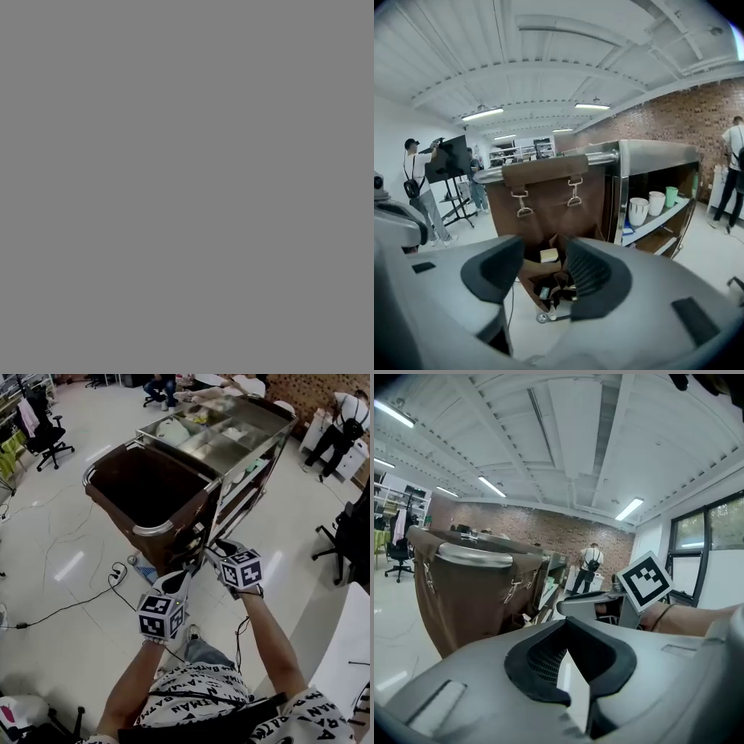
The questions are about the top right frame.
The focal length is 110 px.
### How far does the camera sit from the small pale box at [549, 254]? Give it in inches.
7.3 inches.

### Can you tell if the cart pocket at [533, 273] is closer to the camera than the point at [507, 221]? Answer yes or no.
No.

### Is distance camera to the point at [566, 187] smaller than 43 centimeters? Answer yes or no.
Yes.

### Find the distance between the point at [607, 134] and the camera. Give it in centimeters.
381.3 centimeters.

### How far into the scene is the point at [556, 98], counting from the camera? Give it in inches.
110.7 inches.

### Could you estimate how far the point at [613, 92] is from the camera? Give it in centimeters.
250.2 centimeters.

